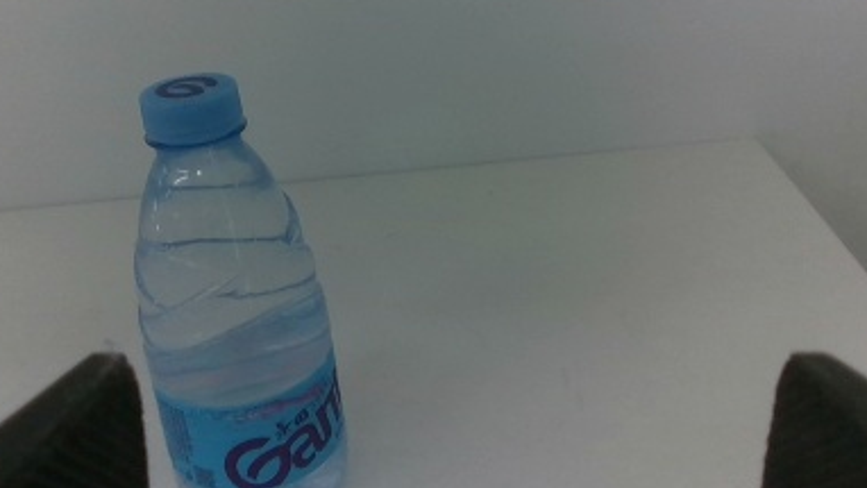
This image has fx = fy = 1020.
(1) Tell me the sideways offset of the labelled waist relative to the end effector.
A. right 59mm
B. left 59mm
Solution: B.
